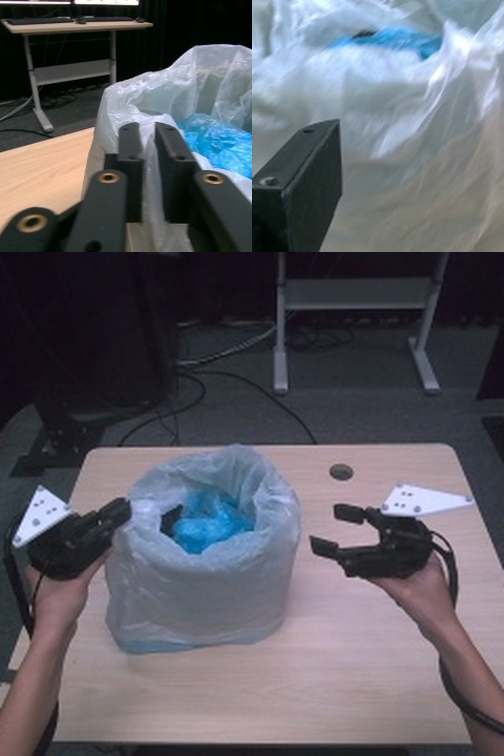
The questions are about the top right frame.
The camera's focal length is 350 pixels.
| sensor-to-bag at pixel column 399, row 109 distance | 15.6 cm |
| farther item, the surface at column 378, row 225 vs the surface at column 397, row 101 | The surface at column 378, row 225 |
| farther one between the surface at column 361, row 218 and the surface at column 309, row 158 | The surface at column 361, row 218 |
